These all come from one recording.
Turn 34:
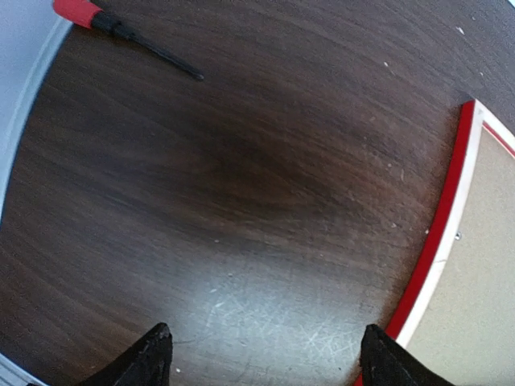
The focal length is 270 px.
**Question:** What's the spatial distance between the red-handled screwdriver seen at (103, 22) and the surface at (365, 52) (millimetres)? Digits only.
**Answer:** 222

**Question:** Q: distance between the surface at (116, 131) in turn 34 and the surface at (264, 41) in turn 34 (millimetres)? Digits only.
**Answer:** 134

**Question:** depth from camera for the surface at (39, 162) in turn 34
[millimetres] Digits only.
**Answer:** 171

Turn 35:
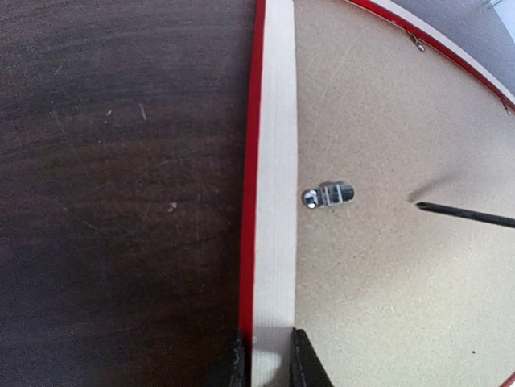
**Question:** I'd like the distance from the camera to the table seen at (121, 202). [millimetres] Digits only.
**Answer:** 96

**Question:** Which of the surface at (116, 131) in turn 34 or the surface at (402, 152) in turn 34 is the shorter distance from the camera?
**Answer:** surface at (116, 131) in turn 34

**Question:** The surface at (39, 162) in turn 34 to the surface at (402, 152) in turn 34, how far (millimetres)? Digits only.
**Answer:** 305

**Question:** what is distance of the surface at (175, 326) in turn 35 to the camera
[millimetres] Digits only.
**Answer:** 95

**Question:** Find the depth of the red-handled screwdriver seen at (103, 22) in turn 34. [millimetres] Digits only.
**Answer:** 159

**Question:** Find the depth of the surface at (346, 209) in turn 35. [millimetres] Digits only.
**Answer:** 115

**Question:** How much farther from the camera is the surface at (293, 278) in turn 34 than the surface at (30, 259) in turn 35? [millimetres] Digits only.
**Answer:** 120

